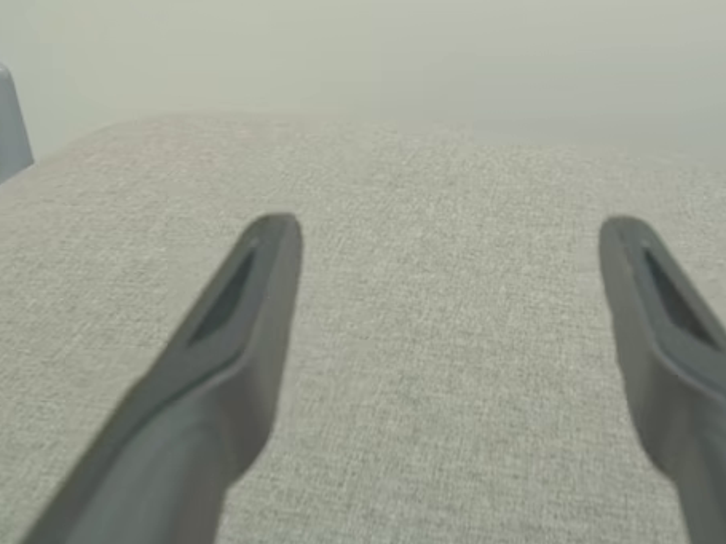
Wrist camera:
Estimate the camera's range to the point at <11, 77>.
Looks like 933 mm.

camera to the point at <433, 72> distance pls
Maybe 762 mm.

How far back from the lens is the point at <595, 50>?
It's roughly 698 mm from the lens.

